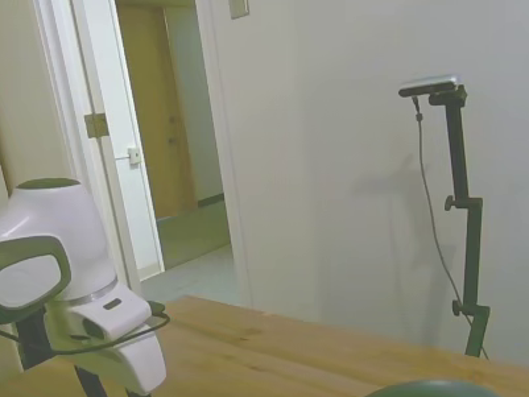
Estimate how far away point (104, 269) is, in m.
0.610
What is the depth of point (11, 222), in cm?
53.4
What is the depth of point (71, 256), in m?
0.569
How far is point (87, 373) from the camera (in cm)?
69.9
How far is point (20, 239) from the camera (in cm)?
52.5
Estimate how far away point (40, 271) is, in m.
0.529
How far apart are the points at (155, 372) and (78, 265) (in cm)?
15.2
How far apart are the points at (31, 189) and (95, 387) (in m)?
0.302
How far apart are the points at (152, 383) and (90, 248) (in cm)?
17.2
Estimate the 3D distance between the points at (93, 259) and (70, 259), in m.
0.033
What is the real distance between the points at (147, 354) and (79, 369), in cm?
16.3
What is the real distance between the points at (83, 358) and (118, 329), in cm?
12.5
